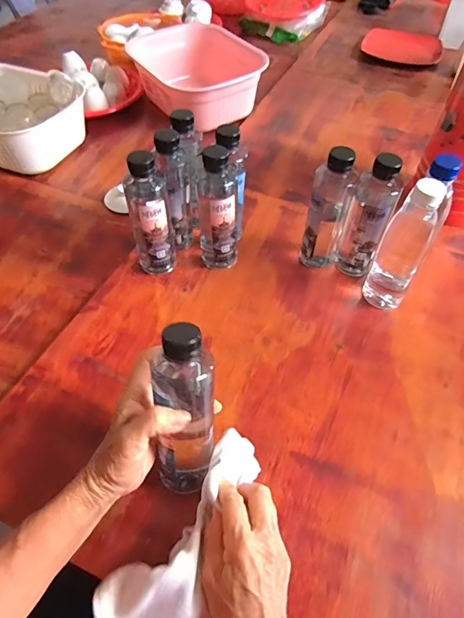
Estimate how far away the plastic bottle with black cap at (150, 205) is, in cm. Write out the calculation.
Endpoints: (136, 150), (162, 274)
Actual size ≈ 16.9 cm
Size in the image = sqrt((162 - 136)^2 + (274 - 150)^2) = 127 px
Focal length ≈ 410 px
Distance from the camera = focal length * actual size / size in the image = 410 * 16.9 / 127 = 54.6 cm
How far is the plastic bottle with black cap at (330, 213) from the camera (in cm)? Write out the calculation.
Endpoints: (345, 146), (308, 267)
Actual size ≈ 17.3 cm
Size in the image = sqrt((345 - 308)^2 + (267 - 146)^2) = 127 px
Distance from the camera = focal length * actual size / size in the image = 410 * 17.3 / 127 = 55.9 cm
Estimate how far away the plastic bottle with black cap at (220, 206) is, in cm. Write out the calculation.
Endpoints: (216, 144), (218, 269)
Actual size ≈ 16.8 cm
Size in the image = sqrt((218 - 216)^2 + (269 - 144)^2) = 125 px
Distance from the camera = focal length * actual size / size in the image = 410 * 16.8 / 125 = 55.1 cm
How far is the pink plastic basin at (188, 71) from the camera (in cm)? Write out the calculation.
Endpoints: (128, 56), (268, 56)
Actual size ≈ 30.3 cm
Size in the image = 268 - 128 = 140 px
Distance from the camera = focal length * actual size / size in the image = 410 * 30.3 / 140 = 88.7 cm
